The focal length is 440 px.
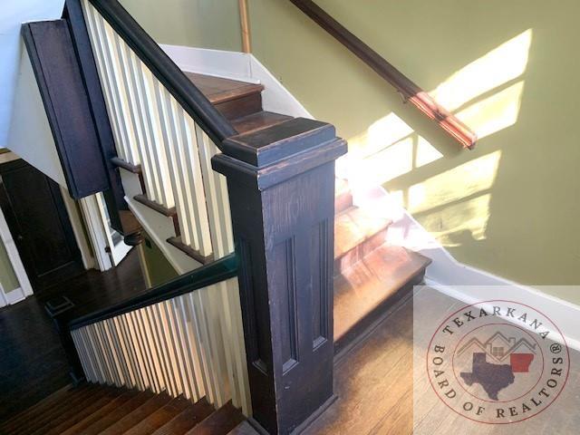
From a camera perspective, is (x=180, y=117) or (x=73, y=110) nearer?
(x=180, y=117)

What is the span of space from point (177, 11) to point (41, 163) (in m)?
1.38

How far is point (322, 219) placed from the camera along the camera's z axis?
1184 millimetres

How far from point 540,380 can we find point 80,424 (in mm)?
2362

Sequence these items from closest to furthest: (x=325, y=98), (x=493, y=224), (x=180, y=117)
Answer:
(x=180, y=117) < (x=493, y=224) < (x=325, y=98)

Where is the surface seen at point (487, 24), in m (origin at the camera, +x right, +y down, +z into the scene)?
(0.74, -0.72, 1.64)

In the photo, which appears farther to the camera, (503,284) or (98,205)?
(98,205)

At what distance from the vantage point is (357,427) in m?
1.45

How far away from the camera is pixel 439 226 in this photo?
208 cm

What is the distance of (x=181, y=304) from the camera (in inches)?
64.5

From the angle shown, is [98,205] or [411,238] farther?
[98,205]

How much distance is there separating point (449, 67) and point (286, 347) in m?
1.31

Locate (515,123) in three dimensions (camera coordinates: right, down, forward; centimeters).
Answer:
(87, -36, 169)

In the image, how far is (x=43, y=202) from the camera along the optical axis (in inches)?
222

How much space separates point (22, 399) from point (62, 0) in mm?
3879

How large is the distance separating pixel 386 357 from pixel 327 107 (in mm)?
1273

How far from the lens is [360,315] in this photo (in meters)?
1.79

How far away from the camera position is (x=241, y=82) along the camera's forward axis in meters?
2.63

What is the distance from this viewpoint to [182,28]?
9.57 feet

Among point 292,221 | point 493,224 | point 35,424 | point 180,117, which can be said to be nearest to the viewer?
point 292,221

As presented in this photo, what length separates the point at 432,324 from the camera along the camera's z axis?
74.7 inches

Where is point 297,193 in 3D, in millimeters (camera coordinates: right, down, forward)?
(19, -59, 1084)

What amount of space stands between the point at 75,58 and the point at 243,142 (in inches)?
49.4
